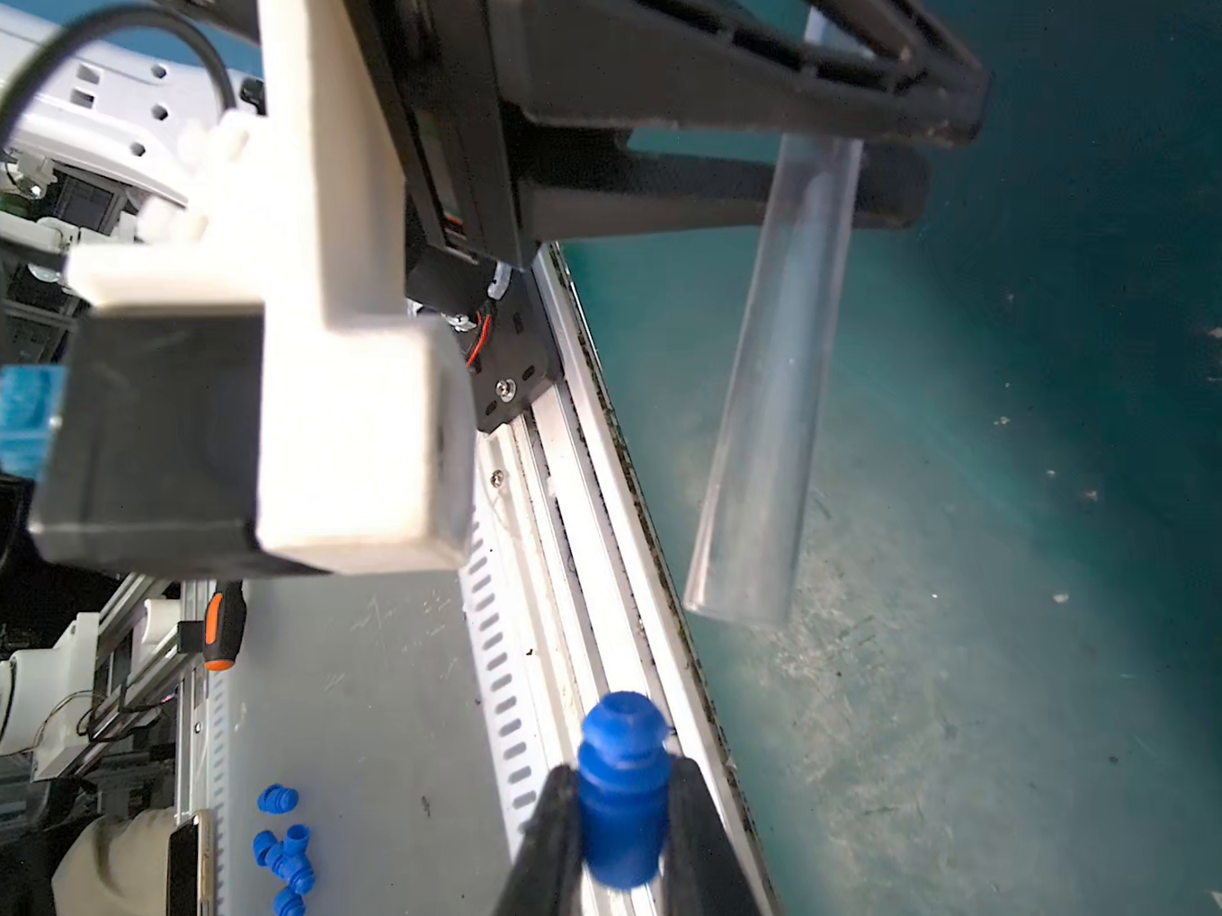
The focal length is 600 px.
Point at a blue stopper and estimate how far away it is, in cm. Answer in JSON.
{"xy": [623, 758], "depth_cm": 8.3}
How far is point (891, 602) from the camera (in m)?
0.218
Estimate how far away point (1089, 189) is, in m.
0.203
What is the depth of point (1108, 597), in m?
0.181
